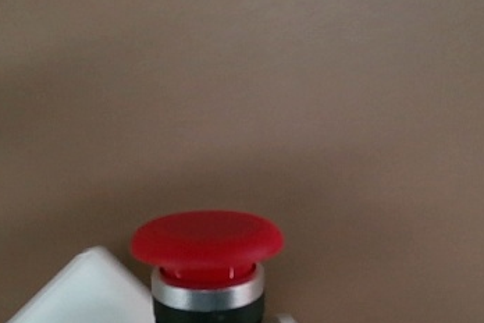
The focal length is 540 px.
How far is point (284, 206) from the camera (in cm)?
43.9
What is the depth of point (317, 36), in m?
0.41
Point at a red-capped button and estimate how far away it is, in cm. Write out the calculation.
Pixel: (202, 249)
Edges: (131, 249), (280, 249)
Size in the image = 280 - 131 = 149 px
Real size ≈ 3.8 cm
Depth = focal length · real size / size in the image = 540 · 3.8 / 149 = 13.8 cm
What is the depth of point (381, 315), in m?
0.46
